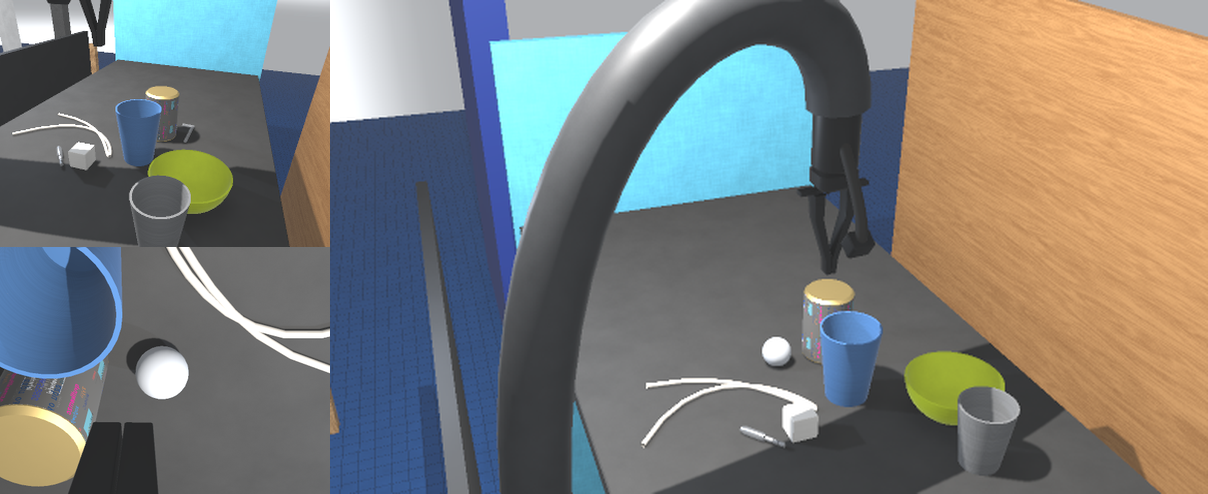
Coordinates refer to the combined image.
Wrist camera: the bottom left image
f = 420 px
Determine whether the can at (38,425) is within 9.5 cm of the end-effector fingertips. no
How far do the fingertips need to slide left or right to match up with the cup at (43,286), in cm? Probably 7.5 cm to the left.
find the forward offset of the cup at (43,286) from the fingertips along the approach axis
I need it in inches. Estimated 7.5 in.
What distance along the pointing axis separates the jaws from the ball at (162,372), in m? Around 0.188 m to go.
